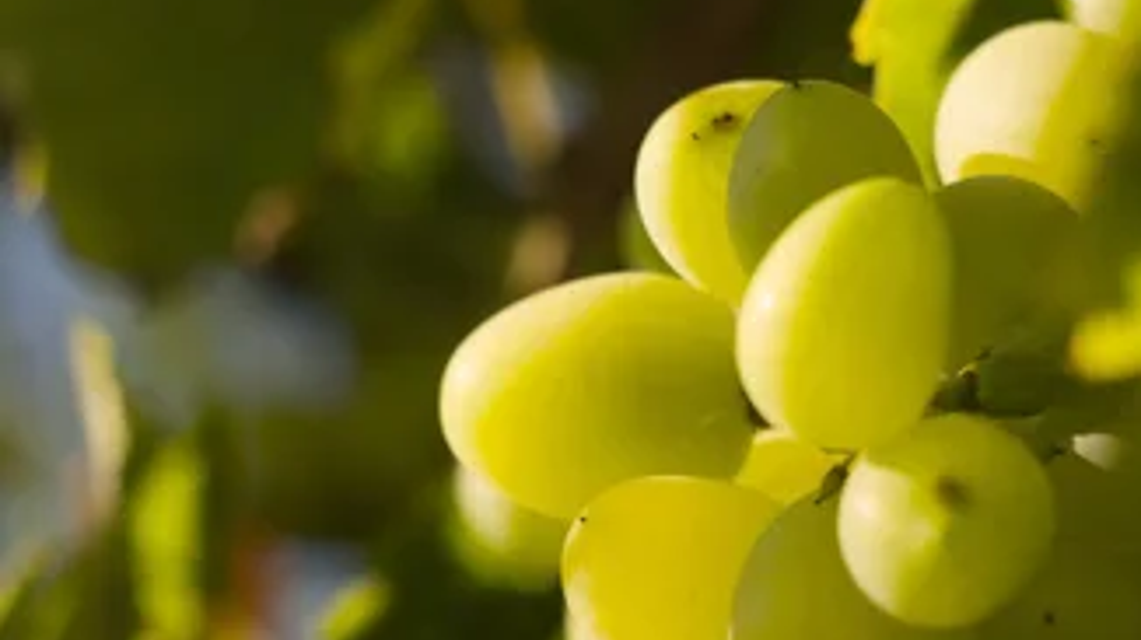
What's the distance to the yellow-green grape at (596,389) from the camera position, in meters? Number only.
0.311
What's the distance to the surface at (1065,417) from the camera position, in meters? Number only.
0.296
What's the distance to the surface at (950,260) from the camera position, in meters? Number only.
0.292
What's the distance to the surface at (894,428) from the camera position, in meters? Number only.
0.293
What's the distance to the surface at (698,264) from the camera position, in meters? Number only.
0.324
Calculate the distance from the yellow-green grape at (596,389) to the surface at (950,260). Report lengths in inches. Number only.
1.3
